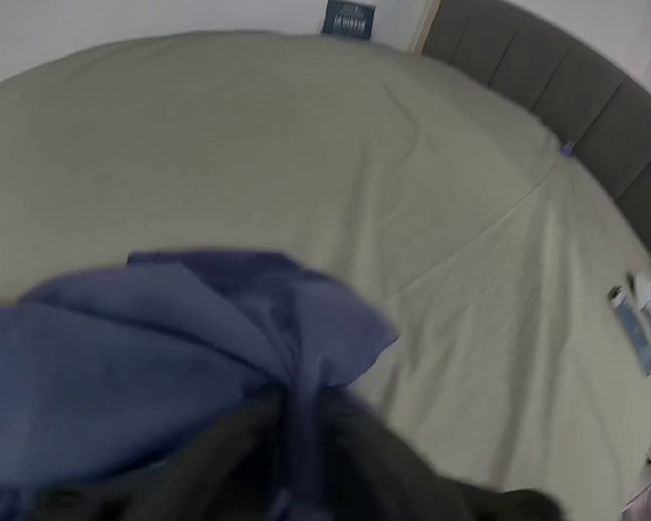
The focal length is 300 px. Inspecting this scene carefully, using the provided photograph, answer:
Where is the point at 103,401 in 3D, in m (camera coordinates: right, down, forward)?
(-0.104, 0.067, 0.107)

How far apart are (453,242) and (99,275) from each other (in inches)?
11.03

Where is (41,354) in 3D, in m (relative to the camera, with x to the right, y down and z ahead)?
(-0.150, 0.050, 0.107)

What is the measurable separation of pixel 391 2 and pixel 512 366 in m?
1.119

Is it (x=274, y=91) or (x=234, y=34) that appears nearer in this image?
(x=274, y=91)

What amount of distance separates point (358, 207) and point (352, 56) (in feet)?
1.689

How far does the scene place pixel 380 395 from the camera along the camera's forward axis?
166 millimetres

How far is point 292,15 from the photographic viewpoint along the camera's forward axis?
70.4cm

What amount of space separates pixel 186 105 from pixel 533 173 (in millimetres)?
530

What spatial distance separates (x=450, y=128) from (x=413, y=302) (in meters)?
0.349

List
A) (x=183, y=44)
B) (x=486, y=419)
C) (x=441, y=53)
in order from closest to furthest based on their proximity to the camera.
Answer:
(x=486, y=419)
(x=183, y=44)
(x=441, y=53)

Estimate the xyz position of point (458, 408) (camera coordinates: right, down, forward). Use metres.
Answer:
(0.089, 0.096, 0.172)

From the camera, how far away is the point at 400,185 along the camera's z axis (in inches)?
11.60

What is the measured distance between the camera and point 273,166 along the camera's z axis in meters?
0.264

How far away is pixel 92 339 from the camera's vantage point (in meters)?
0.122

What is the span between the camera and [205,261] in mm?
172

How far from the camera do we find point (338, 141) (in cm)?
31.7

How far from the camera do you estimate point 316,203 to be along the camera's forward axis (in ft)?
0.812

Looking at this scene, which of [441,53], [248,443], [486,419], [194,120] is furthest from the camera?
[441,53]

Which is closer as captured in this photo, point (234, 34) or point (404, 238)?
point (404, 238)

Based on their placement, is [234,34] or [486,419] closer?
[486,419]

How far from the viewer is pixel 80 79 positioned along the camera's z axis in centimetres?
31.6

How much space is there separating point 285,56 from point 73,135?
1.345ft
